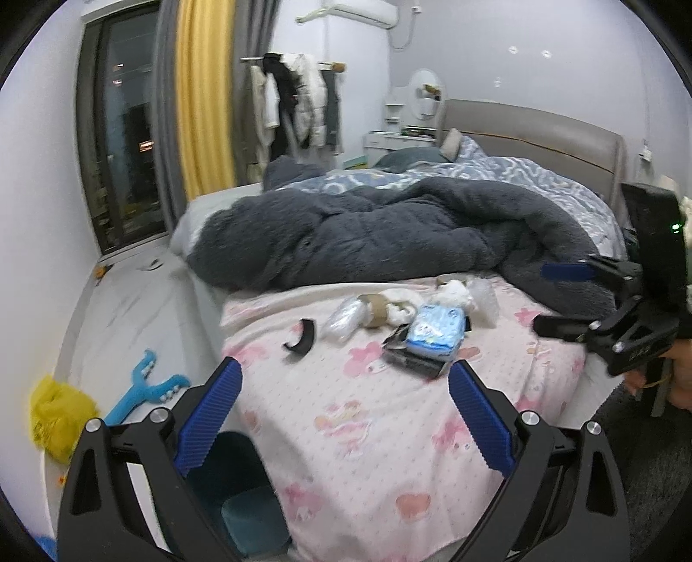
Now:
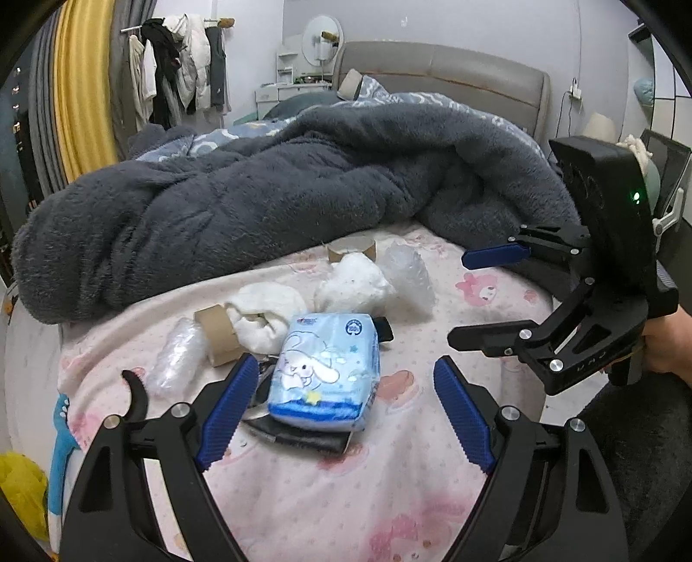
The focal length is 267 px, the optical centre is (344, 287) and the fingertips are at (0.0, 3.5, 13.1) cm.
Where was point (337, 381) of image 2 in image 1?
[442, 336]
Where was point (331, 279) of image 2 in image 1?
[441, 292]
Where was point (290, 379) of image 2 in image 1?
[418, 331]
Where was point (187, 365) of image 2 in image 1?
[352, 322]
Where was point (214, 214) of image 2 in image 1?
[366, 242]
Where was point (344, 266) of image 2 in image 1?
[449, 286]
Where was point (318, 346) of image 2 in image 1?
[434, 319]
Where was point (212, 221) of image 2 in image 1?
[365, 247]
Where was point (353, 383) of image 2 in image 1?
[450, 338]
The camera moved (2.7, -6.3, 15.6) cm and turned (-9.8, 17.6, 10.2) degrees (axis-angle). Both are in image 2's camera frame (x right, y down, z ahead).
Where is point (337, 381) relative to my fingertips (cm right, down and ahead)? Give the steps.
In image 1: (442, 336)
Lens distortion: small
Corrected for the turn = (442, 336) rotated by (9.8, -17.6, -10.2) degrees = (358, 278)
Shift in y = 278 - 381 = -103 px
Pixels from centre = 278 - 287 = -9 px
Depth = (focal length · move down - pixels from centre · move ahead) / shift = (267 · (-6.3) - (-9) · 15.6) / (-103) = (-1682.1 - (-140.4)) / (-103) = -1541.7 / (-103) = 15.0 cm
Right of the camera ≈ -0.4 cm
Down from the camera ≈ 5.6 cm
Offset = (right, down, depth) - fingertips = (-0.4, 5.6, 15.0) - (0.0, 3.5, 13.1) = (-0.4, 2.1, 1.9) cm
Between the fingers? no
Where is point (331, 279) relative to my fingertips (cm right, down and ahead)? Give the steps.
In image 1: (441, 292)
Lens distortion: small
Corrected for the turn = (441, 292) rotated by (9.8, -17.6, -10.2) degrees = (351, 237)
Shift in y = 237 - 279 = -42 px
Pixels from centre = 237 - 287 = -50 px
Depth = (focal length · move down - pixels from centre · move ahead) / shift = (267 · (-6.3) - (-50) · 15.6) / (-42) = (-1682.1 - (-780)) / (-42) = -902.1 / (-42) = 21.5 cm
Right of the camera = (x - centre x) · depth / focal length = (331 - 344) · 21.5 / 267 = -1.0 cm
Down from the camera = (y - centre y) · depth / focal length = (279 - 287) · 21.5 / 267 = -0.6 cm
Offset = (right, down, depth) - fingertips = (-1.0, -0.6, 21.5) - (0.0, 3.5, 13.1) = (-1.0, -4.1, 8.4) cm
Between the fingers? no
